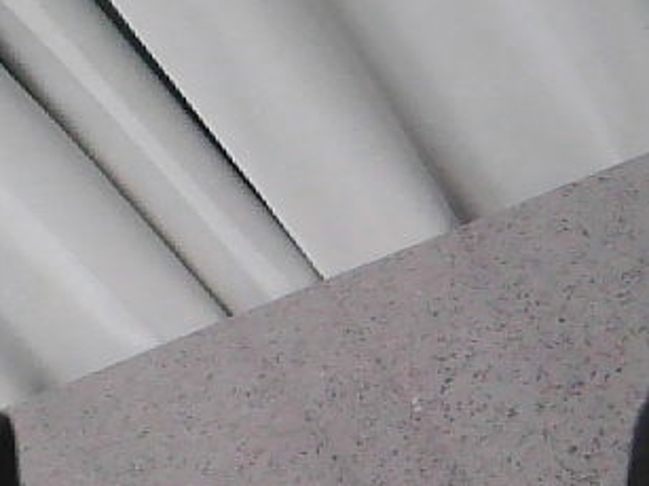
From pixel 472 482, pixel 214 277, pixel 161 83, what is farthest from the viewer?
pixel 214 277

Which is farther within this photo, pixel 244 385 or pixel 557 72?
pixel 244 385

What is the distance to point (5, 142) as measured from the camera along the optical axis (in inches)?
24.95

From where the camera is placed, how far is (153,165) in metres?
0.629

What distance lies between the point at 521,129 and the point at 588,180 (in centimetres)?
4.7

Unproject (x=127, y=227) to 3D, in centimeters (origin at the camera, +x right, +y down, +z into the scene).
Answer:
(-12.6, -1.0, 66.3)

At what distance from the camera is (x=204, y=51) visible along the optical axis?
0.561 meters

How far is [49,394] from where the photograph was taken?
749 millimetres

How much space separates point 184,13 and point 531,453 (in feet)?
0.942

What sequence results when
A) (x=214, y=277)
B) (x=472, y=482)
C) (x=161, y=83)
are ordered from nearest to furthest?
(x=472, y=482) → (x=161, y=83) → (x=214, y=277)

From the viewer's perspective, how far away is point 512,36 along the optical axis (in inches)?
21.55

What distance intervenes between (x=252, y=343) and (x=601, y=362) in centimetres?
24.7

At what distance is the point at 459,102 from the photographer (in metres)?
0.586

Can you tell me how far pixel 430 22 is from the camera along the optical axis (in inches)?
22.00

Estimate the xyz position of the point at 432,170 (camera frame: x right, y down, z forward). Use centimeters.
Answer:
(6.4, -4.3, 60.8)

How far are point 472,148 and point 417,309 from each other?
0.336 feet

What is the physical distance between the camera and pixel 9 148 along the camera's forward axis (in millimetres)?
636

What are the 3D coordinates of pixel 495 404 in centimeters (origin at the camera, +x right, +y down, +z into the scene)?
(7.8, 7.4, 47.6)

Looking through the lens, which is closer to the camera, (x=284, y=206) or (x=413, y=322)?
(x=413, y=322)

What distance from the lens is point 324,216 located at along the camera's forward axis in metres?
0.619

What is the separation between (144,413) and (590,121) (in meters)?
0.322

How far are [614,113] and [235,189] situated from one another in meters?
0.224

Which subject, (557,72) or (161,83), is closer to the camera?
(557,72)
